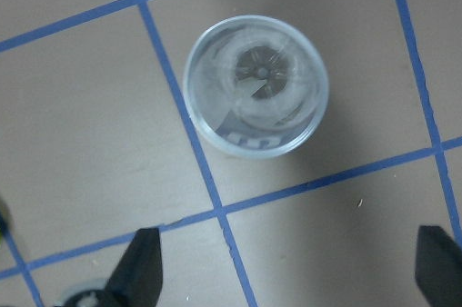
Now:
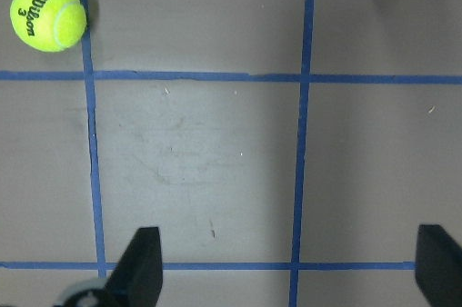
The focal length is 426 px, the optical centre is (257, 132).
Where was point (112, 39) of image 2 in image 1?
[31, 231]
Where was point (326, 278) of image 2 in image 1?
out of view
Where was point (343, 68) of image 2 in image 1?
[253, 191]
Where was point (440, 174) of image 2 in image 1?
[397, 262]
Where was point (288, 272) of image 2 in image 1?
out of view
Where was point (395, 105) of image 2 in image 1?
[321, 210]
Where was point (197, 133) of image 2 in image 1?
hidden
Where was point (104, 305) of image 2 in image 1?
on the gripper
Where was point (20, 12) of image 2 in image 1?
out of view
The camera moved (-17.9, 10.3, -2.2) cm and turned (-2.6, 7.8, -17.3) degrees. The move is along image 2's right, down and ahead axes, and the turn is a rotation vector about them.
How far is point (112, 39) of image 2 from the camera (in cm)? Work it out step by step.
Same point in image 1: (31, 231)
Lens distortion: small
Corrected for the turn = (31, 231) rotated by (2.6, -7.8, 17.3) degrees = (-66, 133)
Disparity in x = -66 - 112 = -178 px
Pixels from centre = -66 - 257 = -323 px
Depth = (focal length · move right - pixels from centre · move ahead) / disparity = (426 · (-17.9) - (-323) · (-2.2)) / (-178) = (-7625.4 - 710.6) / (-178) = -8336 / (-178) = 46.8 cm
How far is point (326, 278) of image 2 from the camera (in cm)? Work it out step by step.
Same point in image 1: out of view, so can't triangulate
Depth by eye ≈ 55.1 cm
